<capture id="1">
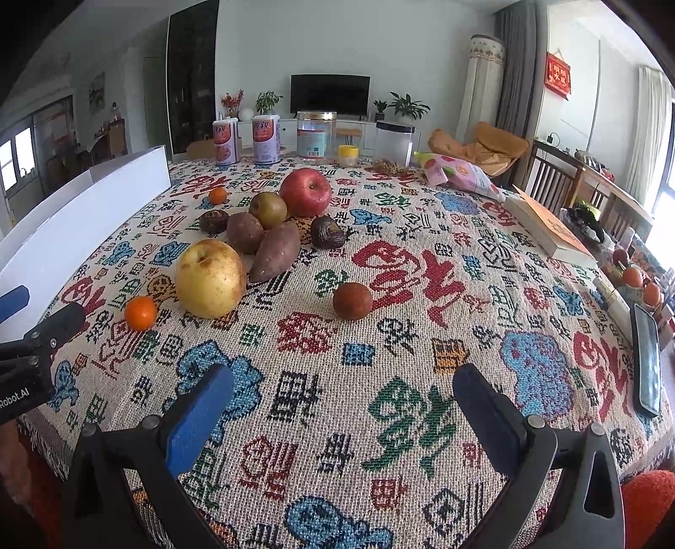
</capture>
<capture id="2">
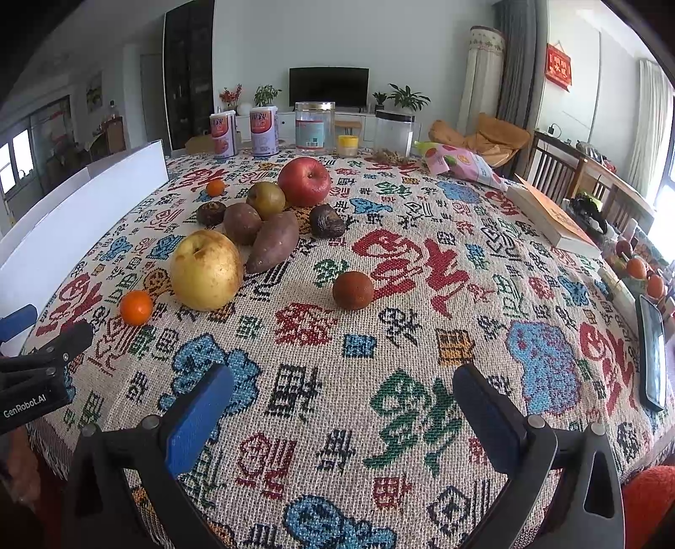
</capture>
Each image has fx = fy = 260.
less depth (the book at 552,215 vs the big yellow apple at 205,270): The big yellow apple.
